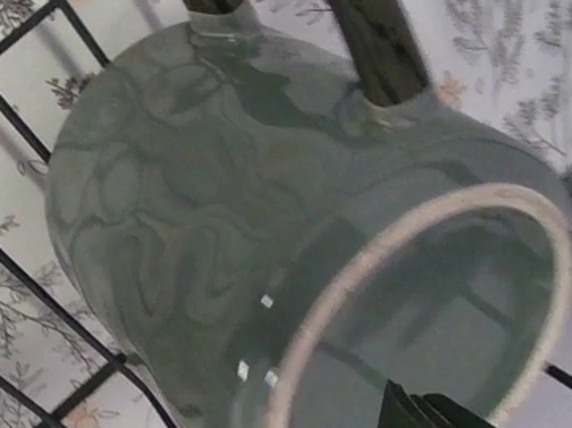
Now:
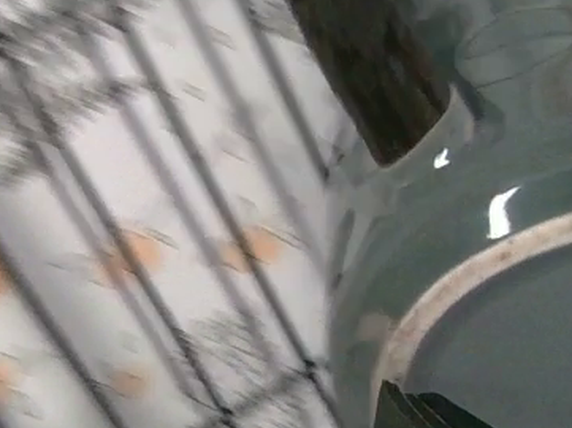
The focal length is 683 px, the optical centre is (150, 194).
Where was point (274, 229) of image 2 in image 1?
out of view
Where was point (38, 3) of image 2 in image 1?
out of view
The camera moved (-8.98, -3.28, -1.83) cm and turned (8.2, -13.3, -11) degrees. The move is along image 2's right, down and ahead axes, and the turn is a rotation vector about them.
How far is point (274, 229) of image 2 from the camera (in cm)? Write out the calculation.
Same point in image 1: out of view, so can't triangulate
Estimated depth: about 19.7 cm
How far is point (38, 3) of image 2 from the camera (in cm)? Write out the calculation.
Same point in image 1: out of view, so can't triangulate
Estimated depth: about 16.9 cm
